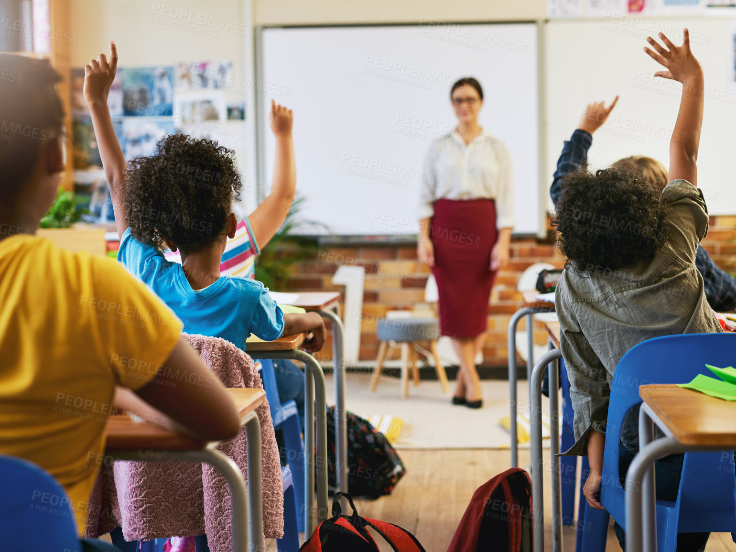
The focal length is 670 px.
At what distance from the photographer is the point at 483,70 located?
4.05 metres

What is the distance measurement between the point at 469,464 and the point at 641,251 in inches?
63.2

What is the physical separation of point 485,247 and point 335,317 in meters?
1.81

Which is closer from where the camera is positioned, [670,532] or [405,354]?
[670,532]

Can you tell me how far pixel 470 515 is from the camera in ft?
5.04

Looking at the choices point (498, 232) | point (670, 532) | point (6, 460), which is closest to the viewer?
point (6, 460)

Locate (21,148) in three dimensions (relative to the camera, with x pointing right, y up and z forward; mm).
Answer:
(-403, 148, 778)

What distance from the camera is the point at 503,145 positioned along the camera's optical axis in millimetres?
3734

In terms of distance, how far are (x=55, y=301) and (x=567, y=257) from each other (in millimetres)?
986

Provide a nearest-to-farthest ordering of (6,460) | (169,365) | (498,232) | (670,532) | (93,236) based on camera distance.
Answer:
(6,460) → (169,365) → (670,532) → (93,236) → (498,232)

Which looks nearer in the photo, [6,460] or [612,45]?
[6,460]

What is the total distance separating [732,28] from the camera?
3954 mm

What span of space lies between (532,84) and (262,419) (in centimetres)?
336

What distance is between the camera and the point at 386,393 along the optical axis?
3851mm

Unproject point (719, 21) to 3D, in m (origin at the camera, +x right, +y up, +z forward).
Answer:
(2.09, 1.52, 3.96)

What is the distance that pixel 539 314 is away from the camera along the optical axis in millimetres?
2159

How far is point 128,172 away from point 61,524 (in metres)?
0.89

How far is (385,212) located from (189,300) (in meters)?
2.94

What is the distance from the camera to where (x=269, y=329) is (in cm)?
142

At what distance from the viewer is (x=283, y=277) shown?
4.09 meters

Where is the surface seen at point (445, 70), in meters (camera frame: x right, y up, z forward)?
(0.48, 1.27, 4.09)

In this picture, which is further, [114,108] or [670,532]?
[114,108]

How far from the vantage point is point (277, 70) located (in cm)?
415
